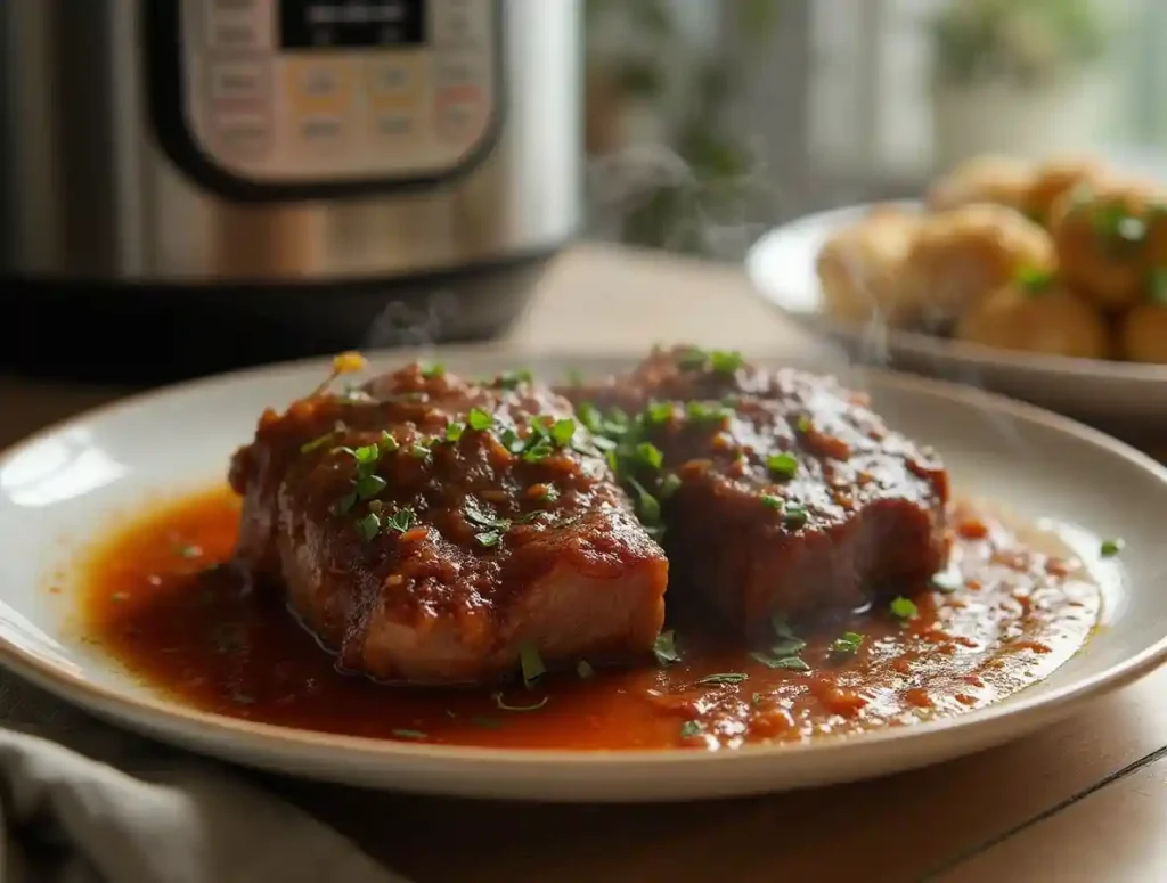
Query: Distance between the golden brown potato at pixel 971,258 and the spot at pixel 429,267 please
Result: 18.5 centimeters.
Query: Distance between the spot at pixel 52,450 and the spot at pixel 862,346 please
Result: 26.5 centimeters.
Query: Find the distance between the golden brown potato at pixel 971,258 and the camera.
Result: 80.2 centimeters.
Query: In terms of distance from the camera, does the spot at pixel 429,267 exceed the spot at pixel 52,450? Yes or no?
Result: Yes.
Query: What is the distance between the camera and the spot at pixel 236,409?
Result: 67.2 centimeters.
Query: How far is the spot at pixel 862,346 from where the picture was taken?
Result: 75.5 centimeters.
